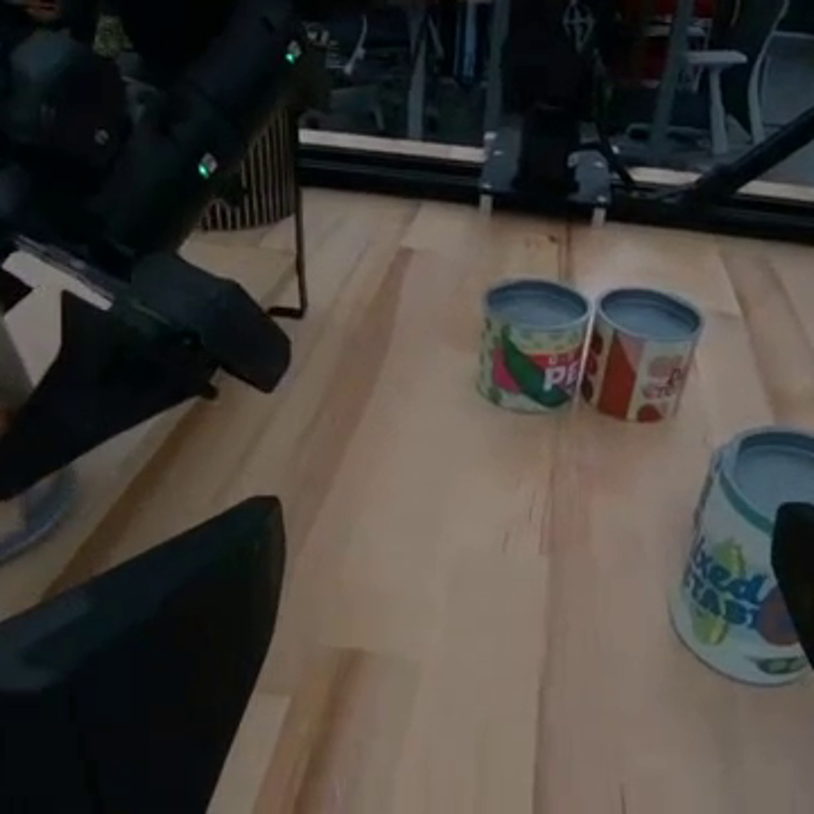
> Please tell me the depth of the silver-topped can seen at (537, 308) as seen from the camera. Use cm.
44.0
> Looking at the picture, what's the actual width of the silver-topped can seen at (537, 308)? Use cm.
5.7
